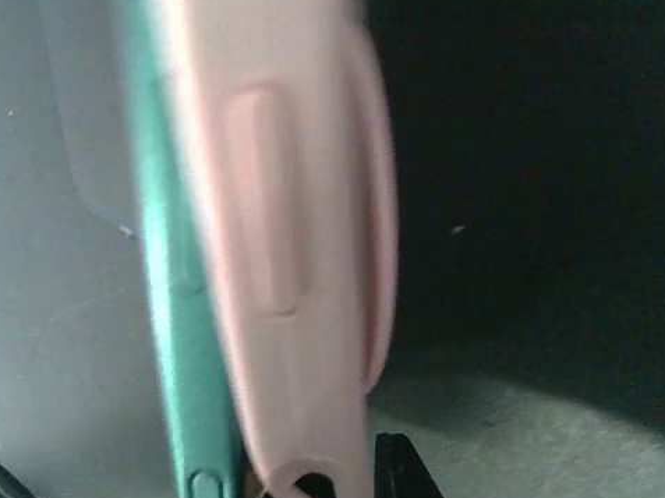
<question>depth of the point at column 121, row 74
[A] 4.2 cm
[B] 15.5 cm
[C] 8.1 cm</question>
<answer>[B] 15.5 cm</answer>
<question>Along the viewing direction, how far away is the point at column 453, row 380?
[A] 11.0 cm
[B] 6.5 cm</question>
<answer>[A] 11.0 cm</answer>
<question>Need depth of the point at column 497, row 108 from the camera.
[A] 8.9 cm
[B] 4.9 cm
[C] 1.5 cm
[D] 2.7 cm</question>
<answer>[A] 8.9 cm</answer>
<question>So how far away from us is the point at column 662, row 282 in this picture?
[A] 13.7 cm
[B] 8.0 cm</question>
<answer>[B] 8.0 cm</answer>
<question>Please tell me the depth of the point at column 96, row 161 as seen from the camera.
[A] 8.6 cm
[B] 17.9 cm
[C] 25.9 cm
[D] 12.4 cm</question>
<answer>[B] 17.9 cm</answer>
